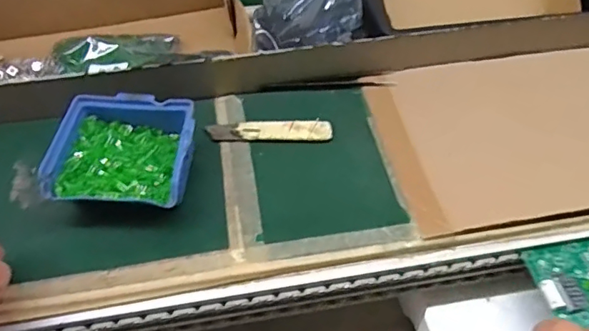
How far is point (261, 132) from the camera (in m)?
0.467
